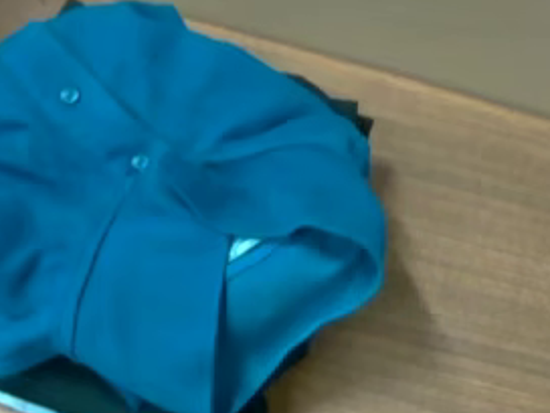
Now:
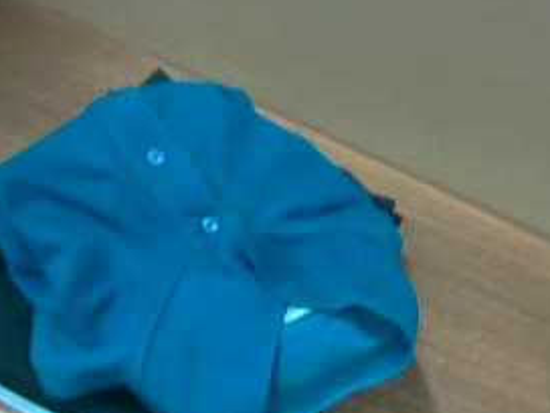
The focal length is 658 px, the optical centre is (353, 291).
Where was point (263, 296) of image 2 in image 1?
[202, 233]
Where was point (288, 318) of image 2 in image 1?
[233, 254]
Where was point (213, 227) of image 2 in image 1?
[143, 165]
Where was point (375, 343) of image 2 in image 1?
[338, 266]
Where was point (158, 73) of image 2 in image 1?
[71, 1]
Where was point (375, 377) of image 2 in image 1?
[345, 306]
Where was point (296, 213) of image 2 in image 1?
[236, 133]
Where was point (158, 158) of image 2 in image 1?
[72, 97]
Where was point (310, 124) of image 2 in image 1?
[269, 34]
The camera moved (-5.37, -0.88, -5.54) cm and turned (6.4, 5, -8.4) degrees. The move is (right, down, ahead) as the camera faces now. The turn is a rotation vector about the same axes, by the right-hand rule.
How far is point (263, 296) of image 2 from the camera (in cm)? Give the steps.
Match in image 1: (202, 233)
Lens distortion: small
With the camera's turn undone = (202, 233) rotated by (-6.4, -5, 8.4) degrees = (146, 280)
Parallax in x = 146 - 263 = -117 px
Pixels from centre = 146 - 353 = -207 px
Depth = (focal length · move right - pixels from centre · move ahead) / parallax = (658 · (-5.37) - (-207) · (-5.54)) / (-117) = (-3533.46 - 1146.78) / (-117) = -4680.24 / (-117) = 40.0 cm
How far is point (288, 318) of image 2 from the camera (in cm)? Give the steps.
Match in image 1: (233, 254)
Lens distortion: small
With the camera's turn undone = (233, 254) rotated by (-6.4, -5, 8.4) degrees = (174, 306)
Parallax in x = 174 - 288 = -114 px
Pixels from centre = 174 - 353 = -179 px
Depth = (focal length · move right - pixels from centre · move ahead) / parallax = (658 · (-5.37) - (-179) · (-5.54)) / (-114) = (-3533.46 - 991.66) / (-114) = -4525.12 / (-114) = 39.7 cm
